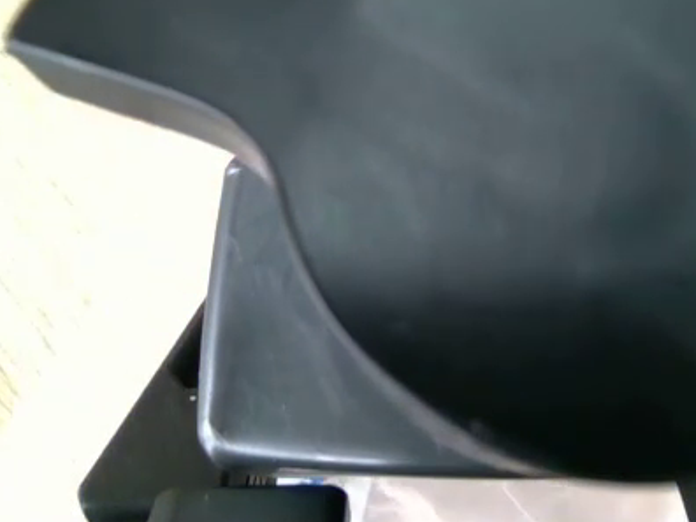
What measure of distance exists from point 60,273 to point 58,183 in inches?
1.31

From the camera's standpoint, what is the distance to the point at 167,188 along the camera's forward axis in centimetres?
21.4

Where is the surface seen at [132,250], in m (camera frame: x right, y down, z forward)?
(-0.075, -0.004, 0.208)

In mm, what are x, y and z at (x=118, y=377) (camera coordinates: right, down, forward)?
(-75, 38, 196)

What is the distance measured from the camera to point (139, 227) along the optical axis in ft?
0.689

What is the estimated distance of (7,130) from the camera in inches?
8.51

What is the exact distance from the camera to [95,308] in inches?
7.93

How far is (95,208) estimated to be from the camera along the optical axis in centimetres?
21.1

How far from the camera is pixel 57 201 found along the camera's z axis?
21.0cm

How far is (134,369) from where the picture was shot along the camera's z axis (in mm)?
197

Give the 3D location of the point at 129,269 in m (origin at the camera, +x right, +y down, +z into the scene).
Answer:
(-0.075, 0.003, 0.206)

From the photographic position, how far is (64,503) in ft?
0.609

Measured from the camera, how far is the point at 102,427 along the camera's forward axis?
19.2 centimetres

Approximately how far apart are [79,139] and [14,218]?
0.036m

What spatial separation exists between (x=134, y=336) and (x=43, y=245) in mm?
46
